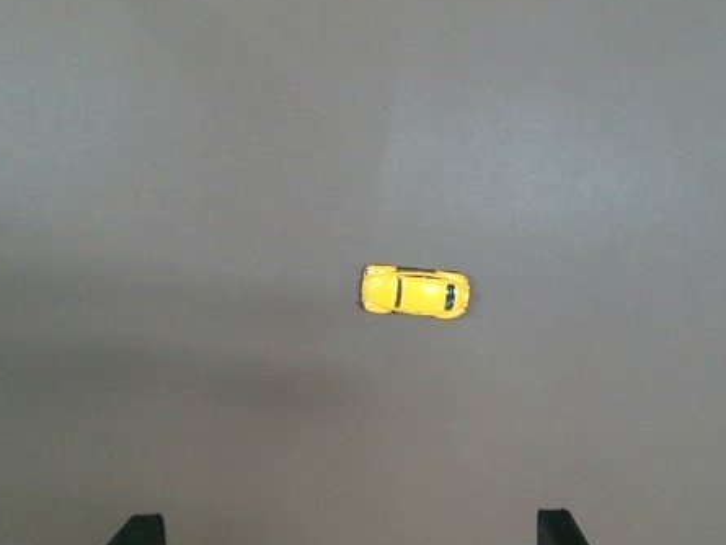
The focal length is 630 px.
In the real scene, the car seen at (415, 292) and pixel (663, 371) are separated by 11 in, point to point.
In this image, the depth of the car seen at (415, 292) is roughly 24 in.
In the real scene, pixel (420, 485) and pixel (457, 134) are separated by 14 in, point to point.
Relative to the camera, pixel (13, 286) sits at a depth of 26 in.
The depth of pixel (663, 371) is 24 in.
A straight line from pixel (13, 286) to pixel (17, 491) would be 9 in long.
